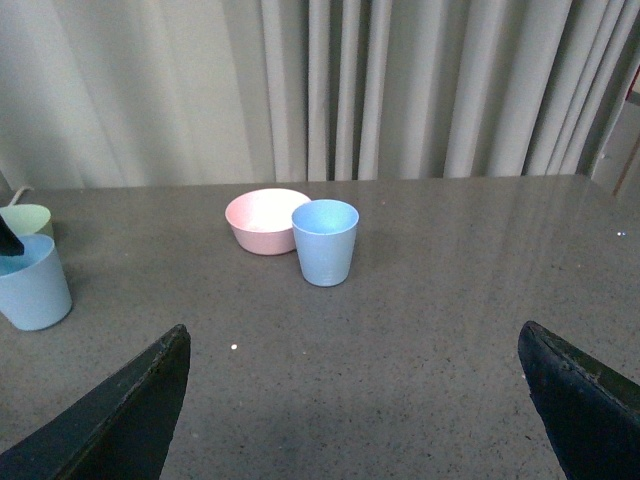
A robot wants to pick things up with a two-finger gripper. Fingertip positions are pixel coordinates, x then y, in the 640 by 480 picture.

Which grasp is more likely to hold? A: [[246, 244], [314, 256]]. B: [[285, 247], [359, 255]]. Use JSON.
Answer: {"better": "B", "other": "finger_hits_object"}

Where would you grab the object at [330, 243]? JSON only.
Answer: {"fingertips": [[284, 249], [364, 251]]}

